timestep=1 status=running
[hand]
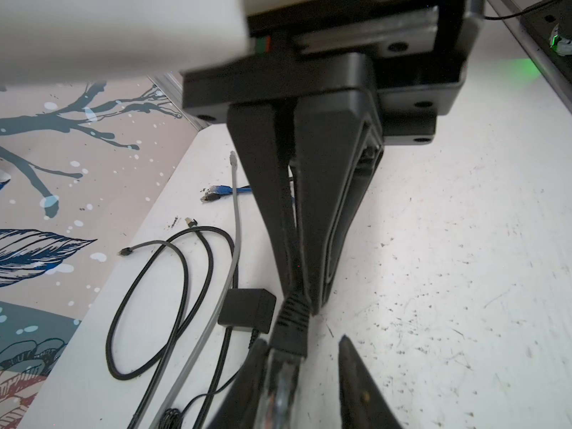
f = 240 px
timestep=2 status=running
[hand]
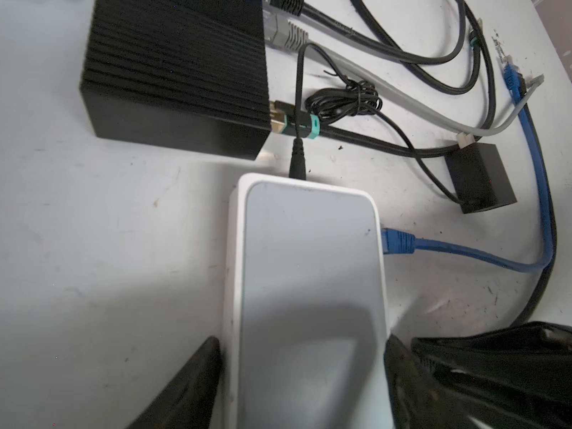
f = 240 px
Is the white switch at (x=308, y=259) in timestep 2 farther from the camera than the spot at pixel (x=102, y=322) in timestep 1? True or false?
false
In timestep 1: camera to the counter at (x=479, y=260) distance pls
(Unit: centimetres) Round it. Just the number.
17
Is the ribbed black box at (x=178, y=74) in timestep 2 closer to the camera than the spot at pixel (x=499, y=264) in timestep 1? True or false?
true
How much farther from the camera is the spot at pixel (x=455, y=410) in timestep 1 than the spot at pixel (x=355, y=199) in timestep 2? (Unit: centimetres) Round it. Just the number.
3
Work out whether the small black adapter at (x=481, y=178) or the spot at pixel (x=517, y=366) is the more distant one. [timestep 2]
small black adapter at (x=481, y=178)
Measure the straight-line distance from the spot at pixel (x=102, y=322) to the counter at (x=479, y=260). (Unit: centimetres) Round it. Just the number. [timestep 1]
54
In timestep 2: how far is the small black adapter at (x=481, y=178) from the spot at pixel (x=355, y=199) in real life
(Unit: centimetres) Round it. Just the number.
13
